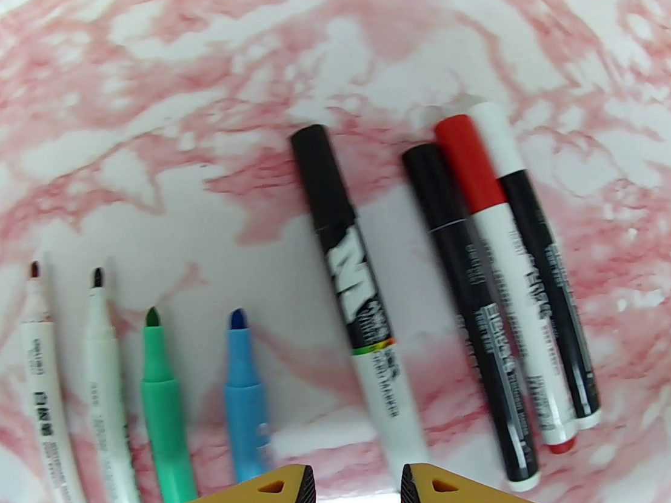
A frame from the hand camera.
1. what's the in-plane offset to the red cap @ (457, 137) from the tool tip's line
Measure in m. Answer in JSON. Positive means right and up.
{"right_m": 0.048, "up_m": 0.064}
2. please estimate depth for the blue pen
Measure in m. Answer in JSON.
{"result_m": 0.132}
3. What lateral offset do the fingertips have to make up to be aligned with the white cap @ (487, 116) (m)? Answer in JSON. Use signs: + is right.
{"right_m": 0.062}
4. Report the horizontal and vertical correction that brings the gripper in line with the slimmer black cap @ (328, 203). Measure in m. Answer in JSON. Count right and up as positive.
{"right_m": -0.001, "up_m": 0.042}
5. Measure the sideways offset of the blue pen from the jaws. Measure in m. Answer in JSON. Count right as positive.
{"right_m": -0.031}
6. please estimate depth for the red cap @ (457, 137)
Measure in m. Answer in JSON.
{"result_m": 0.145}
